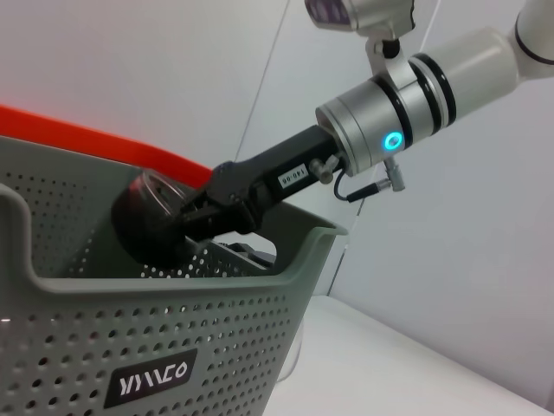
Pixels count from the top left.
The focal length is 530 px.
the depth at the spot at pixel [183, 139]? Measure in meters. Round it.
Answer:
0.59 meters
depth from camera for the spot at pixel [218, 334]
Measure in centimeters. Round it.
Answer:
31 centimeters
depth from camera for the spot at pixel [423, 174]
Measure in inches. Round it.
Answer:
37 inches
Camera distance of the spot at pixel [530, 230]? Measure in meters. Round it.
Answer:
0.86 meters
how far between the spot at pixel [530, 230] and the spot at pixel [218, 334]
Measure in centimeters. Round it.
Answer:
71 centimeters
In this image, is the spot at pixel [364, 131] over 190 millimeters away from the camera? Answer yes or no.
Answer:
yes
